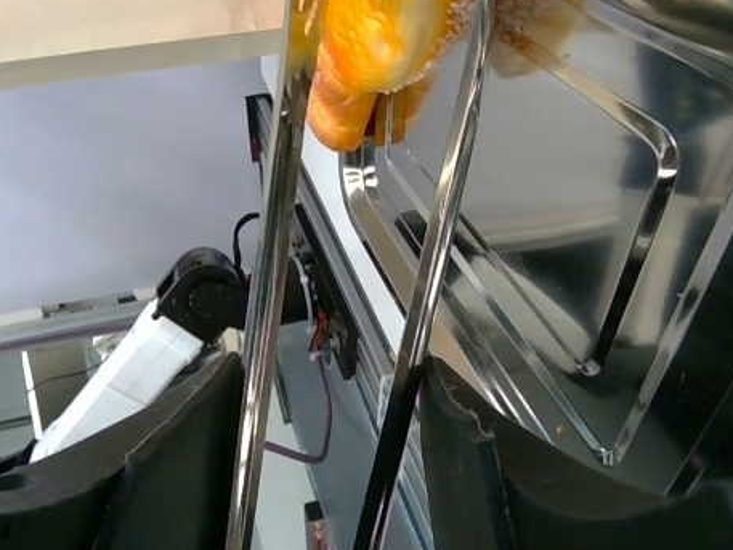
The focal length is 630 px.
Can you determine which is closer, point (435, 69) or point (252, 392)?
point (252, 392)

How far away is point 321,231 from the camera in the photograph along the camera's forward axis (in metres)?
0.587

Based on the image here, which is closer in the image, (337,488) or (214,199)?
(337,488)

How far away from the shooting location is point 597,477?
7.9 centimetres

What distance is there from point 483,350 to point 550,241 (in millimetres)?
80

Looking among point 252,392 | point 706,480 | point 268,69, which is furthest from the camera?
point 268,69

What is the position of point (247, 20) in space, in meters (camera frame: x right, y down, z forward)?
(-0.068, -0.146, 0.364)

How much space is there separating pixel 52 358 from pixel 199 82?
24.47 inches

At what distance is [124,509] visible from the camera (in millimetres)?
72

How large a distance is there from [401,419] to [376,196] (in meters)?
0.273

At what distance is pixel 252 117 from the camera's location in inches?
32.78

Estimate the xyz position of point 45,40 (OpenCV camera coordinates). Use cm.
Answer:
(-17.2, -12.6, 33.6)

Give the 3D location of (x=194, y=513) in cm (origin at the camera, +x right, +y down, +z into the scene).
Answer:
(-2.9, 4.0, 10.4)

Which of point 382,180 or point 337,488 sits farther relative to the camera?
point 337,488

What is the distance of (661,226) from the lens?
0.170 m

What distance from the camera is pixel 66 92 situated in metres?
0.731

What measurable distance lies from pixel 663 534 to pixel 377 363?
1.494ft

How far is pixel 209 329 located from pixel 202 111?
1.159ft

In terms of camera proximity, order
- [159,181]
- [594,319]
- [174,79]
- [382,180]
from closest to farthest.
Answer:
[594,319]
[382,180]
[174,79]
[159,181]

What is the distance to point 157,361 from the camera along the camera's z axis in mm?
570

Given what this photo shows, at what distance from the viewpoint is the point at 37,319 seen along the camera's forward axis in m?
0.913

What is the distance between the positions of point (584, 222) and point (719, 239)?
0.053 metres

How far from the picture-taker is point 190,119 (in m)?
0.805
